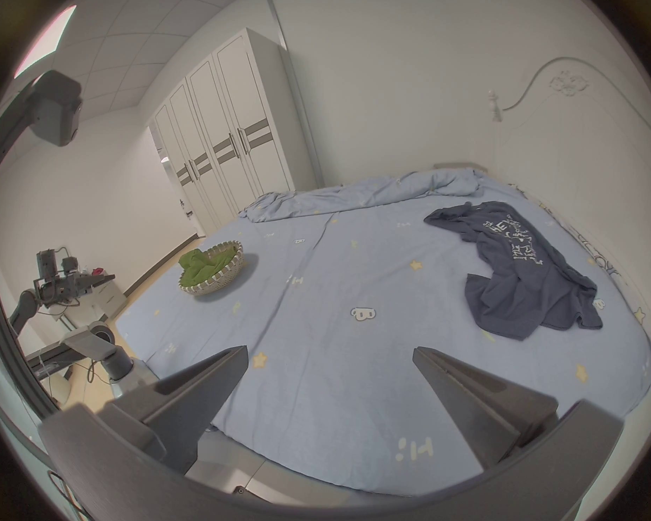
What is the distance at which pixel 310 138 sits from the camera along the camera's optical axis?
5.389 feet

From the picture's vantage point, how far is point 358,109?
4.434 feet

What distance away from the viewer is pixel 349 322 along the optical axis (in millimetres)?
354

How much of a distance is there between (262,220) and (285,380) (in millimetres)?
983

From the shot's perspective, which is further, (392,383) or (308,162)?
(308,162)

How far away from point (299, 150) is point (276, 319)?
1639mm

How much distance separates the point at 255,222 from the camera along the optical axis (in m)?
1.115

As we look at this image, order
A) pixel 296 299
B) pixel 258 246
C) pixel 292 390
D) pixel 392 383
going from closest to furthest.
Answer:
pixel 392 383 → pixel 292 390 → pixel 296 299 → pixel 258 246

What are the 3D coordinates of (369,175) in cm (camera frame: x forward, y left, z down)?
(172.0, -44.9, -85.8)

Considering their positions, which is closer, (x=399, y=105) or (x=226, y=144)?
(x=399, y=105)

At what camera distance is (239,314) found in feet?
1.467

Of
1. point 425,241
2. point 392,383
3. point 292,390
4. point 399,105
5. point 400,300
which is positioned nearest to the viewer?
point 392,383

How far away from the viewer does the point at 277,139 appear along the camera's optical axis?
4.161 feet

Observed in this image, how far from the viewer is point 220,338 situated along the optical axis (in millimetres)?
387

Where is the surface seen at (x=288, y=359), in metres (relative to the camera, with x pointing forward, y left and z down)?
(0.313, 0.069, 0.187)

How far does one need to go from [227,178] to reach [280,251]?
1.484 meters

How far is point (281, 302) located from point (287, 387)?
0.220m

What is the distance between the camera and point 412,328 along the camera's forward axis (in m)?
0.304

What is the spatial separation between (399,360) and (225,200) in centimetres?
212.9

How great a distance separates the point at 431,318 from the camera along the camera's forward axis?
12.10 inches

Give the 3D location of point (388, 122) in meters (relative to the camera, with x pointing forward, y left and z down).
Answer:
(1.349, -0.562, -1.249)

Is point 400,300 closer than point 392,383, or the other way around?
point 392,383

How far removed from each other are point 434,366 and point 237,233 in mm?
1153
